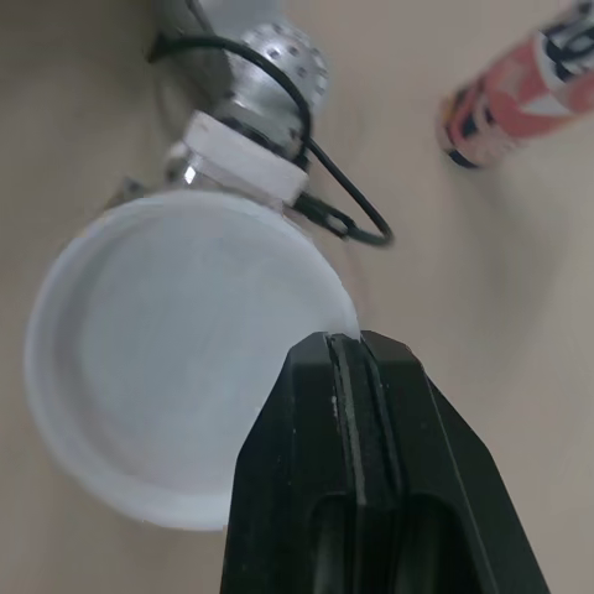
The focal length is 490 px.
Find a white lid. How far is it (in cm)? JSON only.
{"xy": [171, 312], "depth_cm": 10.7}
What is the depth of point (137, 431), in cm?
10.6
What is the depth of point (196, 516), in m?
0.10
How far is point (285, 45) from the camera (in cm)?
24.6
